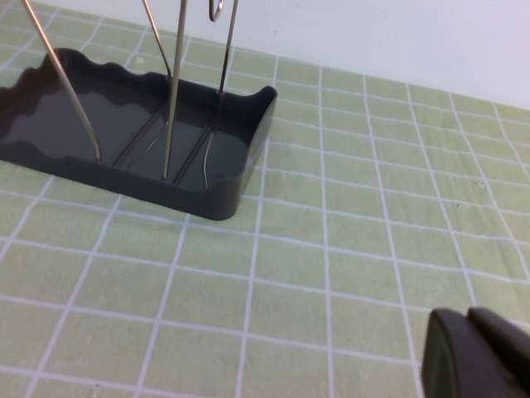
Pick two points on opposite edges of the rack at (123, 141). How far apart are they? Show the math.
Actual span ≈ 20.8 cm
Edge pixels: (44, 59), (270, 123)
Span in the image = √((270 − 44)² + (123 − 59)²) = 235 px
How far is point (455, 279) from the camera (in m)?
0.349
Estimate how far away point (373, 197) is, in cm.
39.9
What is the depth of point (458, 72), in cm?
55.6
